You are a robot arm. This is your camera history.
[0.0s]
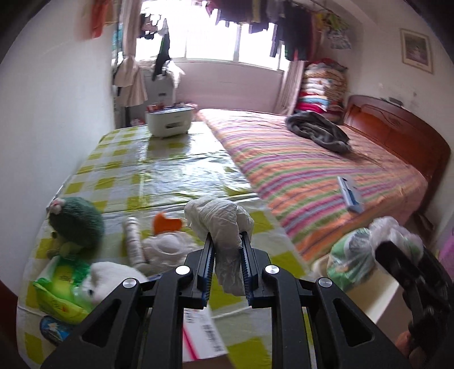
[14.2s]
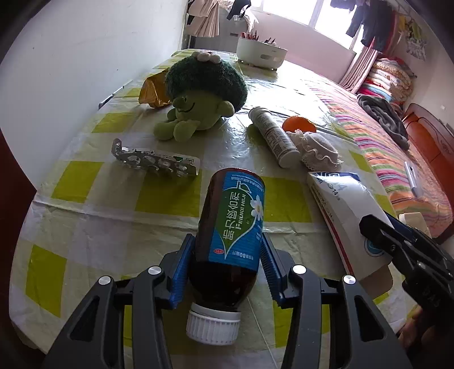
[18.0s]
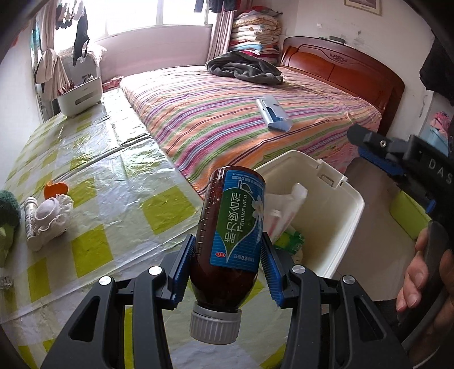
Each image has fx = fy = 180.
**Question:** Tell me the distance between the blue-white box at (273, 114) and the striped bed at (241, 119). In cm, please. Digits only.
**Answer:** 7.5

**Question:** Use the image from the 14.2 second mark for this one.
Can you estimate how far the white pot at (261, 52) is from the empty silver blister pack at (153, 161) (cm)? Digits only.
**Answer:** 66.8

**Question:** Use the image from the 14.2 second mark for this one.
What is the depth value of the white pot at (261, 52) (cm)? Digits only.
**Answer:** 51.2

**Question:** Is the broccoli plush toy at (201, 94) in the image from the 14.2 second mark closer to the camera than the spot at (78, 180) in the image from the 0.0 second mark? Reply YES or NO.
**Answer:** YES.

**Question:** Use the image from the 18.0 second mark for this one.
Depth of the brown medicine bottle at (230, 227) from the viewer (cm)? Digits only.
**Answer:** 9.6

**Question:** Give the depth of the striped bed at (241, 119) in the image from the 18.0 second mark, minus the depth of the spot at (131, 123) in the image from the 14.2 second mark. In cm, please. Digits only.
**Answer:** 16.7

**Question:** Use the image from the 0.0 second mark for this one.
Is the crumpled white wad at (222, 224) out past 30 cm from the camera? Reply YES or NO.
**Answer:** NO.

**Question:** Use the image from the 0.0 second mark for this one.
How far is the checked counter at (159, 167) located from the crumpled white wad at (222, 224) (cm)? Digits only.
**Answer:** 43.2

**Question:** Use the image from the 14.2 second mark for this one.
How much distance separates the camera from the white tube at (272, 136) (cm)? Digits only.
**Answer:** 20.5

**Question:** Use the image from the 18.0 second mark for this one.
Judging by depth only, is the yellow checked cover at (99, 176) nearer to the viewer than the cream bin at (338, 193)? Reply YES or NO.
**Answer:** YES.

